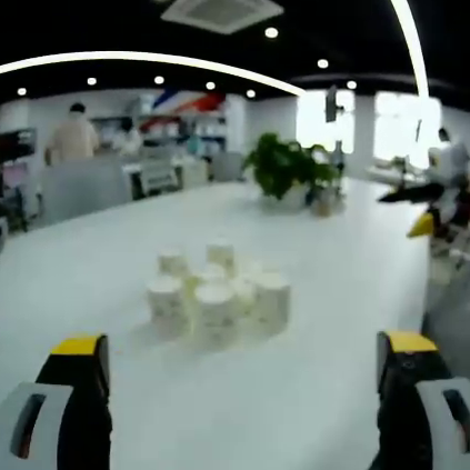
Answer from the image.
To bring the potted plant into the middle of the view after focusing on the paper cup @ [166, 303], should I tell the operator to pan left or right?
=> Right
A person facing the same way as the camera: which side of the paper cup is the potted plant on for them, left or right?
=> Right
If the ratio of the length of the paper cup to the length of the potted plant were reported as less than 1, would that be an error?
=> No
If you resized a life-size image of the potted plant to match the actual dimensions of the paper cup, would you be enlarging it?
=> No
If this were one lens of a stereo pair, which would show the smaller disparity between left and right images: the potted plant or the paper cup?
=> The potted plant
